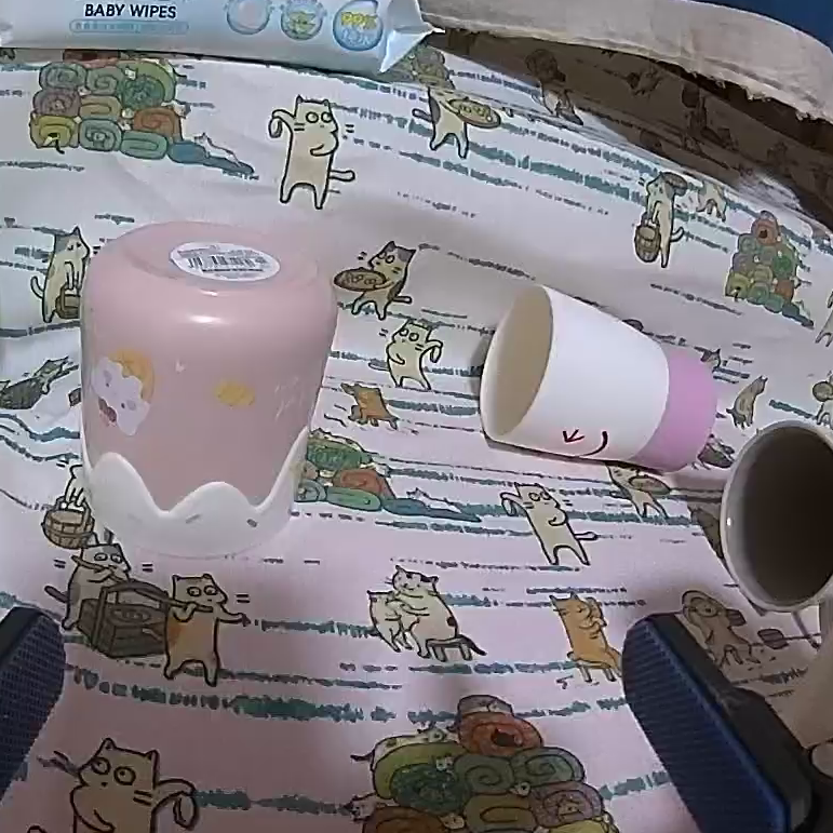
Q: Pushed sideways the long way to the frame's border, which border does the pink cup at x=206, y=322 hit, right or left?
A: Right.
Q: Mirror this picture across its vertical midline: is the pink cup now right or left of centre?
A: Right.
